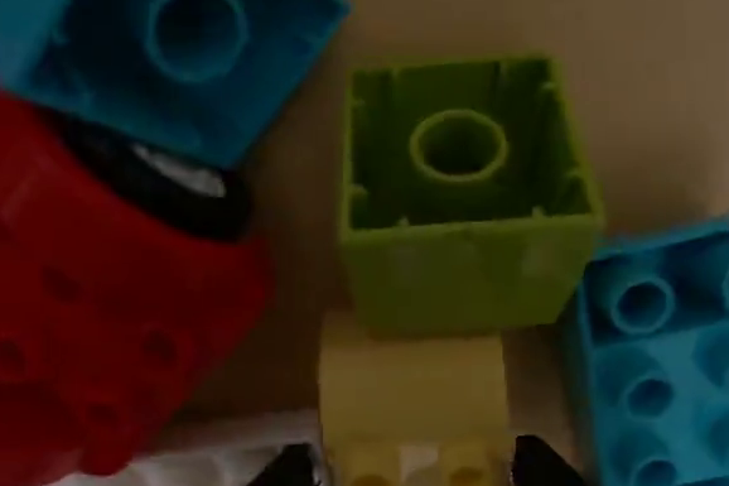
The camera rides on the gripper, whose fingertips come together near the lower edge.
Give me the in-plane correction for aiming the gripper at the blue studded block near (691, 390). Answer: Right 46 millimeters; up 22 millimeters.
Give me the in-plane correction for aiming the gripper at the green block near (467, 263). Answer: Right 6 millimeters; up 47 millimeters.
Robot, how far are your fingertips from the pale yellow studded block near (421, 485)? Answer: 7 millimeters.
